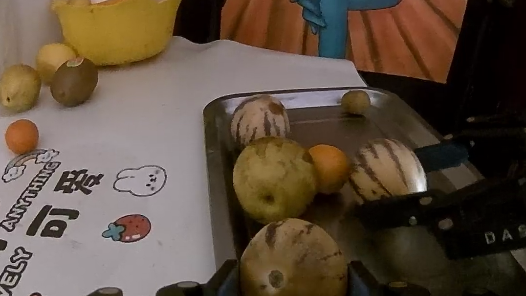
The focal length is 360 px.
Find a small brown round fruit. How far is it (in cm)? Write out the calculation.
Pixel: (356, 102)
Edge pixels: (340, 103), (370, 103)
Size in the image = 370 - 340 = 30 px
Actual size ≈ 3.1 cm
Distance from the camera = focal length × actual size / size in the image = 360 × 3.1 / 30 = 37.2 cm
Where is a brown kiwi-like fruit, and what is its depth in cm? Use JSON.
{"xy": [74, 82], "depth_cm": 32.6}
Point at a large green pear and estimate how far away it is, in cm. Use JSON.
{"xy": [273, 180], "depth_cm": 19.7}
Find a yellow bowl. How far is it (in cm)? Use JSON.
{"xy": [117, 31], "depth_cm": 40.4}
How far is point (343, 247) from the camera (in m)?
0.215
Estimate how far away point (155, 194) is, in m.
0.238
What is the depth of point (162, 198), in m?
0.237
